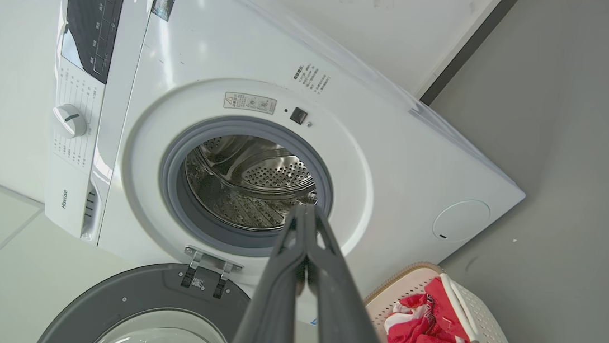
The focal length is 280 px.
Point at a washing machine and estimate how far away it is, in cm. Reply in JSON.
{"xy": [227, 121], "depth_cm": 46.1}
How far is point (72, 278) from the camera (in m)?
1.16
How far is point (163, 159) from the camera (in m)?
0.51
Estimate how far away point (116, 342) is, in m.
0.51
